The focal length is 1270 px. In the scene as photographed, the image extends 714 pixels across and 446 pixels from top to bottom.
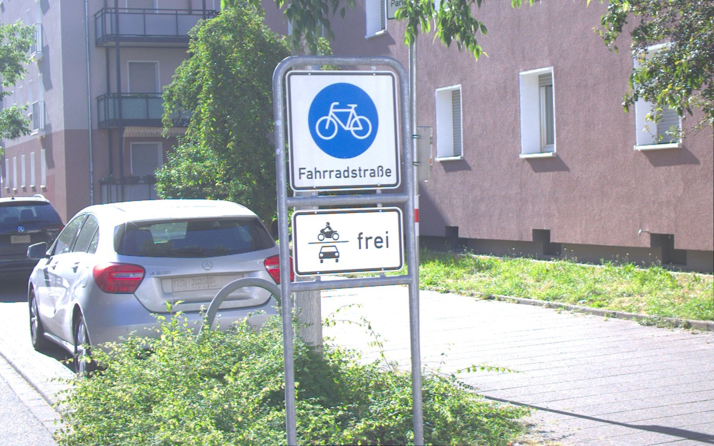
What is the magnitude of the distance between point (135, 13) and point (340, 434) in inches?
1455

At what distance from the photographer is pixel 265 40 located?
26.9m

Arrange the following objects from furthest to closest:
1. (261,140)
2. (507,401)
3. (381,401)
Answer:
(261,140) → (507,401) → (381,401)

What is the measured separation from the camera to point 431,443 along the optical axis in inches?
269

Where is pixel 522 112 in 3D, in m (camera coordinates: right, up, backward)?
(2.84, 1.78, -21.57)

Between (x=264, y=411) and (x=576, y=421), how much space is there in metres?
2.11

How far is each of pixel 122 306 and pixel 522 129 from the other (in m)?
13.2

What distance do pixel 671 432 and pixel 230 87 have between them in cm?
1888

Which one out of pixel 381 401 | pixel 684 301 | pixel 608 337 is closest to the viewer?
pixel 381 401

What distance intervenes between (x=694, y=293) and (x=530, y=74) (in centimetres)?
789

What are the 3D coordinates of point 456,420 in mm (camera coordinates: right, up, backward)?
(550, -1085, -6890)

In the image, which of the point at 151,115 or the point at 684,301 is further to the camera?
the point at 151,115

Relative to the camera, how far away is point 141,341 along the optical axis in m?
9.14

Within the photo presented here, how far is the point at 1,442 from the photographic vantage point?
8.03 meters

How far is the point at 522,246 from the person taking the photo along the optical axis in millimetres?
22171

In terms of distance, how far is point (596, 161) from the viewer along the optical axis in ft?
63.8

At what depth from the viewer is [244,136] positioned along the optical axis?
25384 millimetres

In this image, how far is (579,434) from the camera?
760cm

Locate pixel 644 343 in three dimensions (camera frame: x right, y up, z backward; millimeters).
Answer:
(2538, -1092, -11163)

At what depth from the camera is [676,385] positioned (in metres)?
9.02

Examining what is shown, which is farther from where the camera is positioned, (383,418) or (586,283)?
(586,283)

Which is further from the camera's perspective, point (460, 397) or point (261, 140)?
point (261, 140)

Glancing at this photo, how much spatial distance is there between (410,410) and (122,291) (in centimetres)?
315
